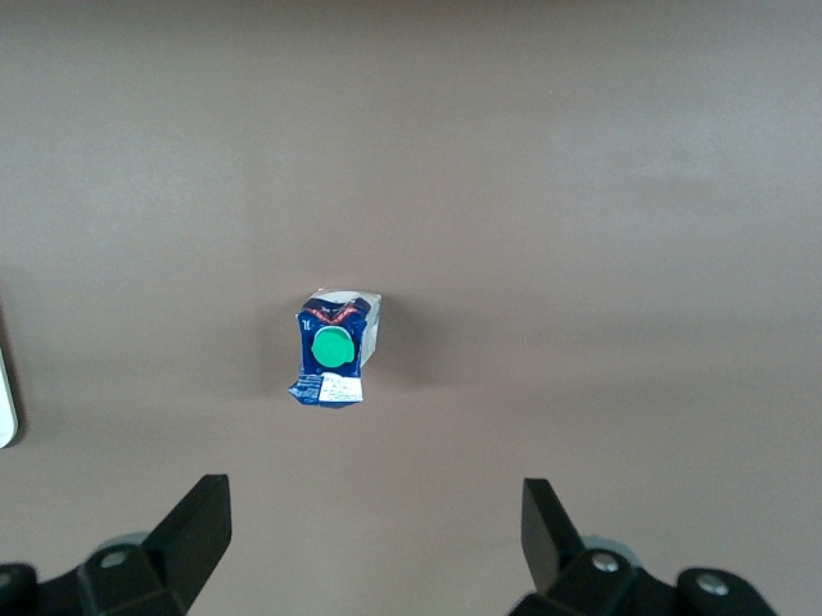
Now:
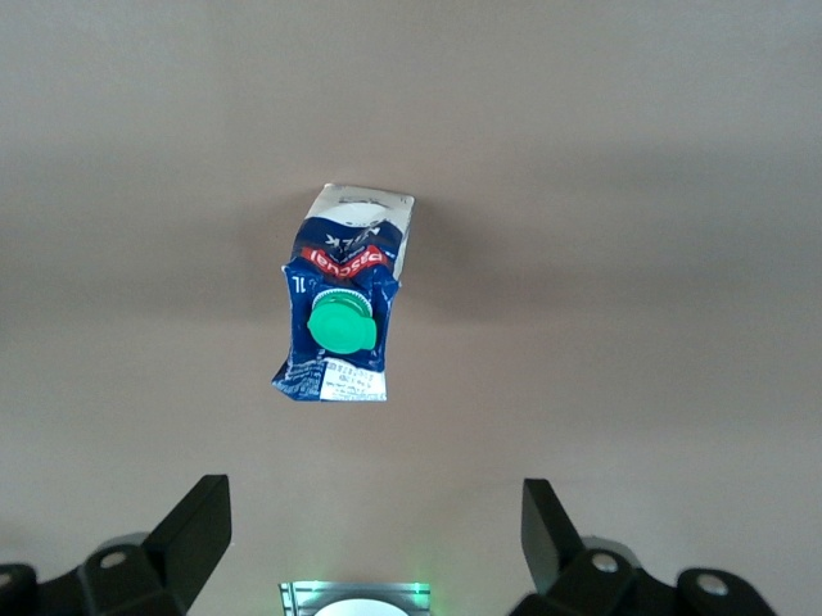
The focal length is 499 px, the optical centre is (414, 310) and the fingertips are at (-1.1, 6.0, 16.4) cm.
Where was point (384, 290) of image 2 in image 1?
[358, 326]
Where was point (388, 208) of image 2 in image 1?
[362, 294]
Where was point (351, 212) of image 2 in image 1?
[337, 295]
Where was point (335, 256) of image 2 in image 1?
[327, 315]
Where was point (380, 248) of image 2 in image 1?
[356, 307]
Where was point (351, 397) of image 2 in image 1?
[339, 398]
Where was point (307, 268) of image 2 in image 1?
[311, 316]
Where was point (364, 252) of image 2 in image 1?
[345, 309]
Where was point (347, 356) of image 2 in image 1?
[336, 369]
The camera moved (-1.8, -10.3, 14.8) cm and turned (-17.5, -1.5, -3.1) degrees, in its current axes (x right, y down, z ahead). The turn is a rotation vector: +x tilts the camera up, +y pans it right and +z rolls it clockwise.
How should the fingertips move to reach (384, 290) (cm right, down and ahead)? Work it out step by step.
Match in image 1: (358, 326)
Lens distortion: small
With the camera's turn undone = (358, 326) rotated by (17.5, 1.5, 3.1) degrees = (373, 167)
Disparity in y = 167 − 290 = -123 px
Pixels from centre = 167 − 310 = -143 px
Depth = (focal length × move down − pixels from centre × move ahead) ÷ disparity = (499 × (-10.3) − (-143) × 14.8) ÷ (-123) = (-5139.7 − (-2116.4)) ÷ (-123) = -3023.3 ÷ (-123) = 24.6 cm
Right of the camera = (x − centre x) × depth ÷ focal length = (384 − 414) × 24.6 ÷ 499 = -1.5 cm
Down from the camera = (y − centre y) × depth ÷ focal length = (290 − 310) × 24.6 ÷ 499 = -1.0 cm
From the fingertips = (right, down, depth) − fingertips = (-1.5, -1.0, 24.6) − (-1.1, 6.0, 16.4) = (-0.4, -7.0, 8.2) cm
Between the fingers? no
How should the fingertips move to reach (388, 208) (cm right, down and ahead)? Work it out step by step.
Match in image 1: (362, 294)
Lens distortion: small
With the camera's turn undone = (362, 294) rotated by (17.5, 1.5, 3.1) degrees = (378, 133)
Disparity in y = 133 − 208 = -75 px
Pixels from centre = 133 − 310 = -177 px
Depth = (focal length × move down − pixels from centre × move ahead) ÷ disparity = (499 × (-10.3) − (-177) × 14.8) ÷ (-75) = (-5139.7 − (-2619.6)) ÷ (-75) = -2520.1 ÷ (-75) = 33.6 cm
Right of the camera = (x − centre x) × depth ÷ focal length = (388 − 414) × 33.6 ÷ 499 = -1.8 cm
Down from the camera = (y − centre y) × depth ÷ focal length = (208 − 310) × 33.6 ÷ 499 = -6.9 cm
From the fingertips = (right, down, depth) − fingertips = (-1.8, -6.9, 33.6) − (-1.1, 6.0, 16.4) = (-0.7, -12.9, 17.2) cm
Between the fingers? no
